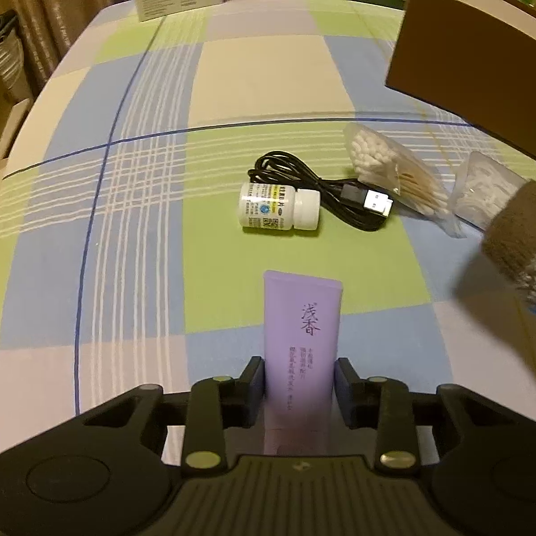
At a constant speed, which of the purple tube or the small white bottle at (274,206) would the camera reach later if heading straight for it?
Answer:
the small white bottle
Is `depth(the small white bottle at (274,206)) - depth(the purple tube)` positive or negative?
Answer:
positive
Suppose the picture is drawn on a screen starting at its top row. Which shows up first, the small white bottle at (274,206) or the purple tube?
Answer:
the small white bottle
